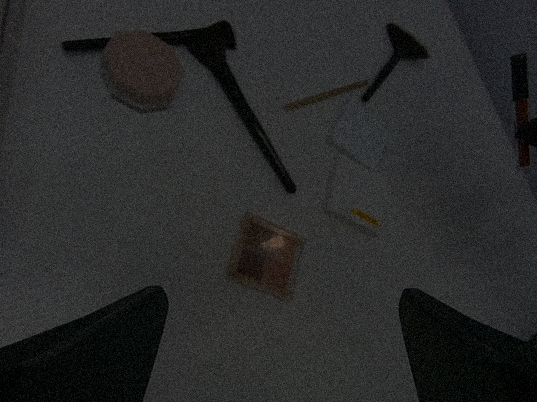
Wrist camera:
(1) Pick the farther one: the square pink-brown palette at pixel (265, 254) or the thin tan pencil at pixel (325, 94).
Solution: The more distant is the thin tan pencil.
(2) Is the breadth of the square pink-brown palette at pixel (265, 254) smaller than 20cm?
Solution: Yep
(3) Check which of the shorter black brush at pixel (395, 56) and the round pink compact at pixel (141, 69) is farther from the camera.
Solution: The more distant is the shorter black brush.
